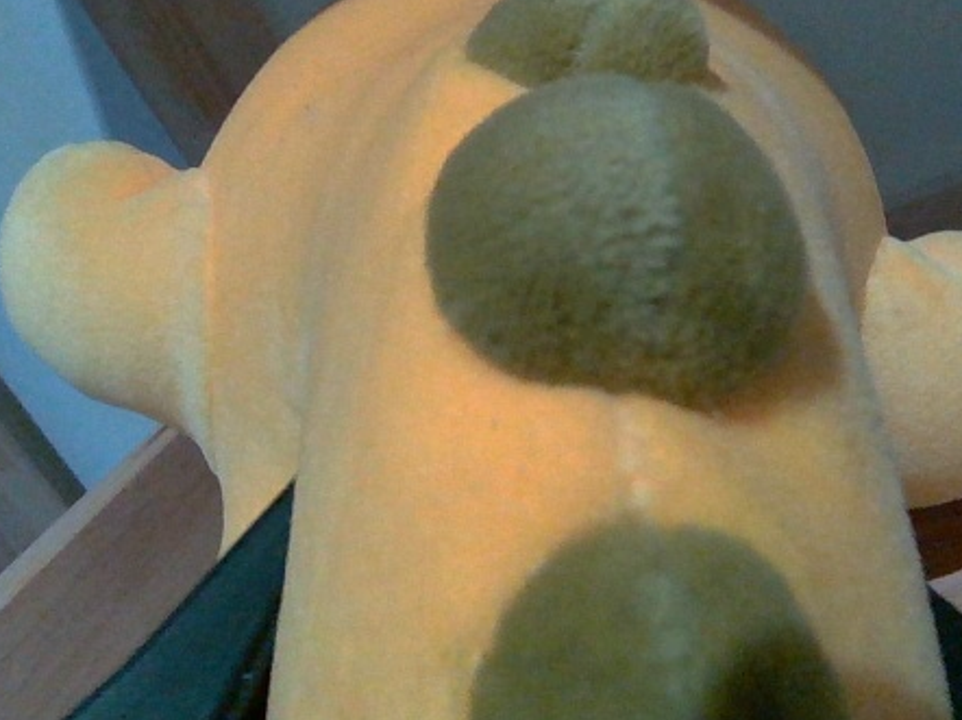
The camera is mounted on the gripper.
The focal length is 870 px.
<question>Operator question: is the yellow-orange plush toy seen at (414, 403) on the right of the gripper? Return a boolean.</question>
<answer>false</answer>
